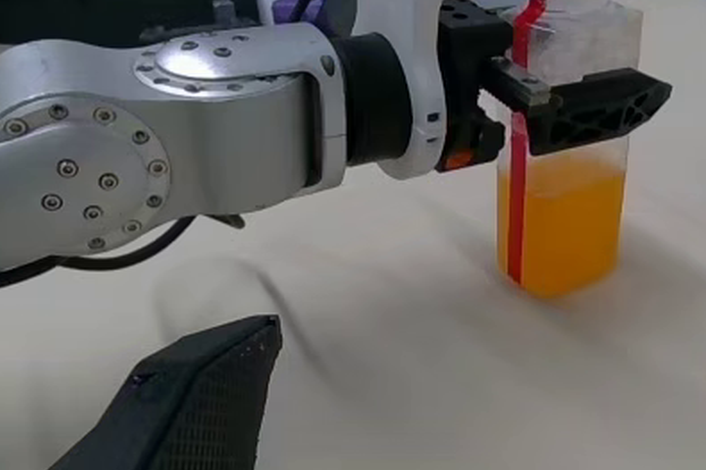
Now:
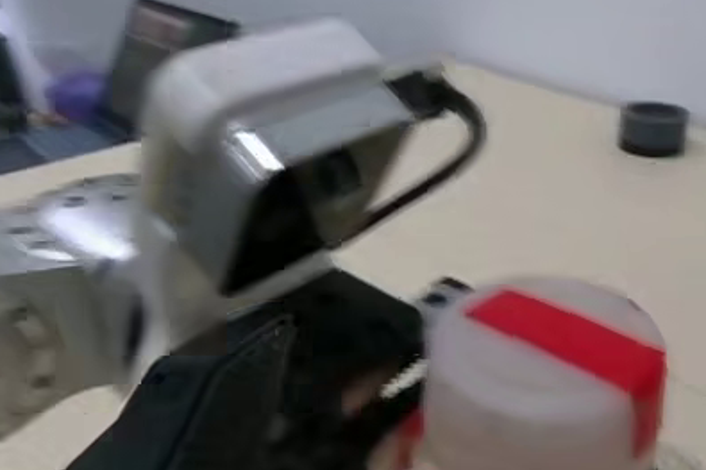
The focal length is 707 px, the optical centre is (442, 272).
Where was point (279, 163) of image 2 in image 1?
moved
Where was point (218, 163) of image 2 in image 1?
moved
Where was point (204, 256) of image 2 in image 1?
moved
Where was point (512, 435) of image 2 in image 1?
moved
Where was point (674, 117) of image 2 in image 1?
out of view
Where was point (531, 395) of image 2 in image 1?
moved
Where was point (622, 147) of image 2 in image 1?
out of view
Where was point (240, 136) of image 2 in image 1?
moved
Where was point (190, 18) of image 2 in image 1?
out of view
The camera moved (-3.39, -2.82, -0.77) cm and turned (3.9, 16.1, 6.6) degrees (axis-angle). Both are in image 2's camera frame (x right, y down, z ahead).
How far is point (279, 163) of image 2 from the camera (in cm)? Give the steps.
Same point in image 1: it moved, so can't triangulate
Depth by eye ≈ 11.8 cm
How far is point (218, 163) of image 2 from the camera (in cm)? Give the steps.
Same point in image 1: it moved, so can't triangulate
Depth by eye ≈ 11.9 cm
